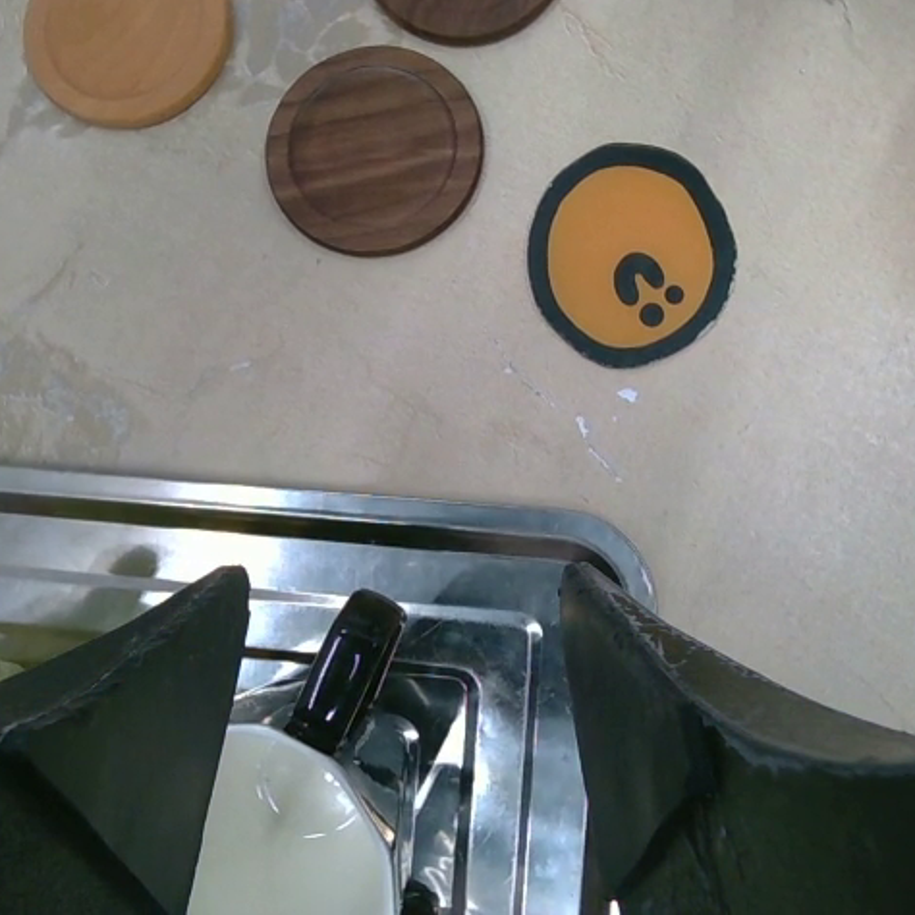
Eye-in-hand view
The forward distance from the fingertips along the approach axis to the silver tray near [68, 549] is ten centimetres.
Counting only the direction the gripper points, the dark brown coaster near [444, 16] is ahead of the jaw tips by twenty-six centimetres.
To center on the silver tray near [68, 549], the arm must translate left.
